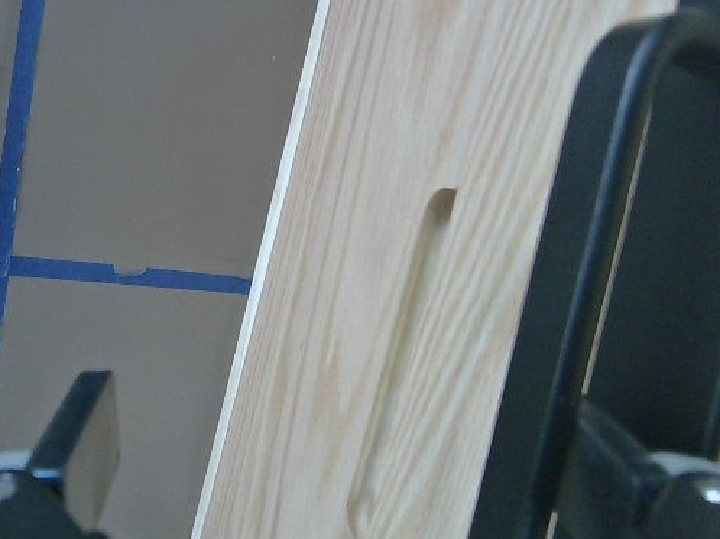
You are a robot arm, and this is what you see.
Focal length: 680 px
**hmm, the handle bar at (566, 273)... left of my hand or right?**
right

